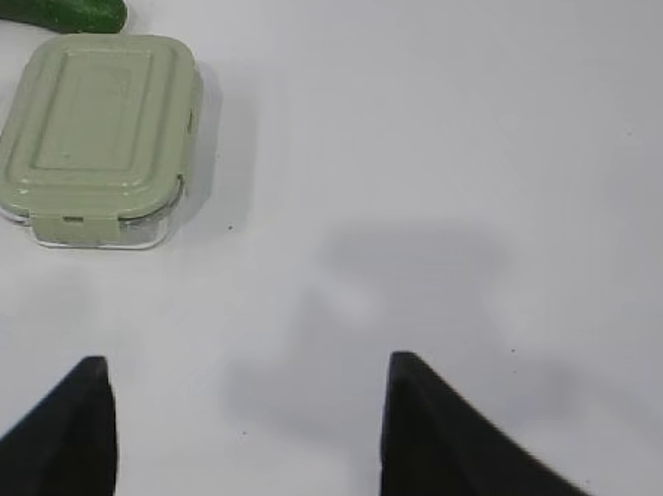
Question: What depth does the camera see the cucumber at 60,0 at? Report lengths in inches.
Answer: 19.8in.

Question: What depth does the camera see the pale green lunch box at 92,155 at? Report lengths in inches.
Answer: 14.9in.

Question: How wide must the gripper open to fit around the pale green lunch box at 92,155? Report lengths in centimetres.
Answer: 10.3cm.

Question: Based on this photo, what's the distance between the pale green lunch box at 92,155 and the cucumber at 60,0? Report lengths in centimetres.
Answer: 18.3cm.

